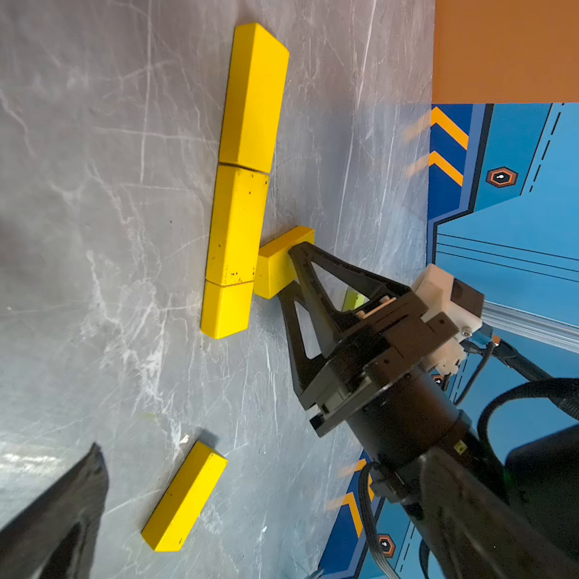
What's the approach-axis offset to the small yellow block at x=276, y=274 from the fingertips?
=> The small yellow block at x=276, y=274: 139 millimetres.
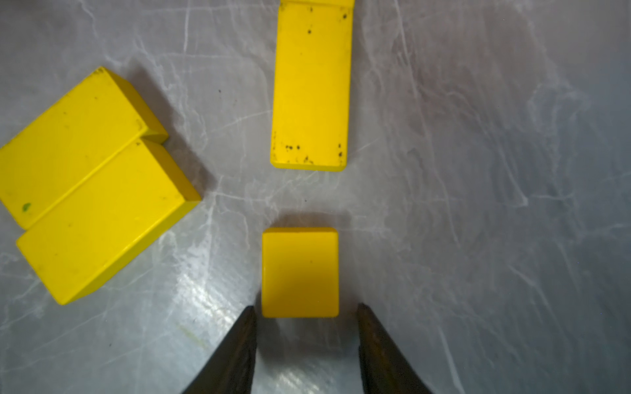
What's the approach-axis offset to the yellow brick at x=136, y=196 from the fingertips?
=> The yellow brick at x=136, y=196: 14 millimetres.
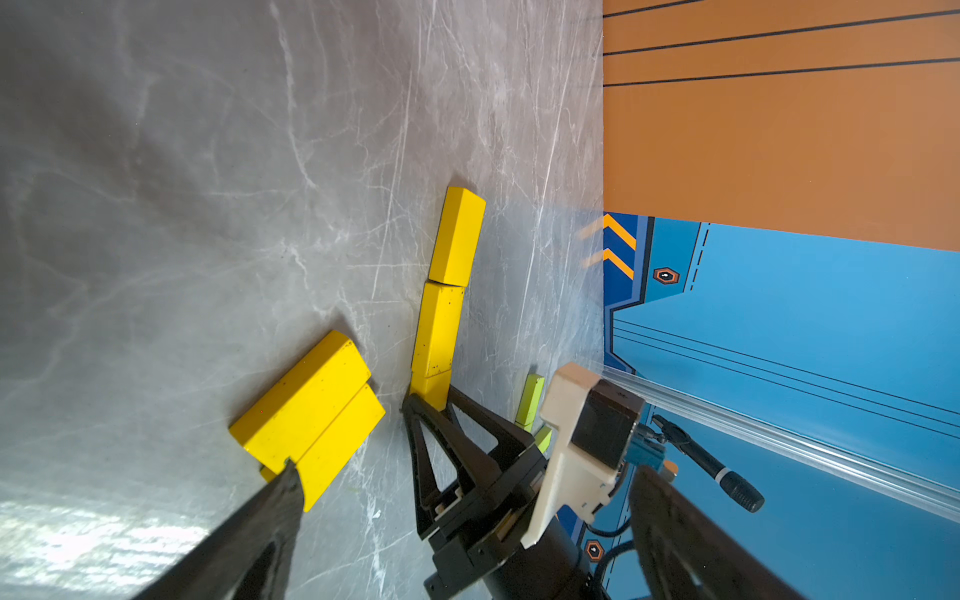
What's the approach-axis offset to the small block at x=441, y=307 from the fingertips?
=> The small block at x=441, y=307: 136 millimetres.
